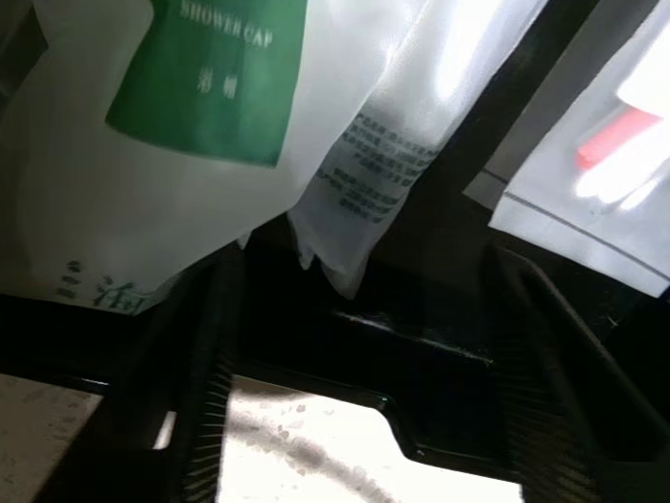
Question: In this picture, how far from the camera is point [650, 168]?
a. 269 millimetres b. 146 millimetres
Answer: b

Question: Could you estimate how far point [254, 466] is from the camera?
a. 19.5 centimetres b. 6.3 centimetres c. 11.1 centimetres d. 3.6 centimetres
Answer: a

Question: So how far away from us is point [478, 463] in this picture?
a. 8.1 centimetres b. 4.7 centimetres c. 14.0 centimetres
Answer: c

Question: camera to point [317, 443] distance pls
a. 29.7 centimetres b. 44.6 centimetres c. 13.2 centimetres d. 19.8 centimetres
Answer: d

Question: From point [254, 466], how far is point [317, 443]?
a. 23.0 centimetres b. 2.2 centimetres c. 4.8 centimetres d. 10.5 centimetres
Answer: b

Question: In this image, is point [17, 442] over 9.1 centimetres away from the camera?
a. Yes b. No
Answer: a

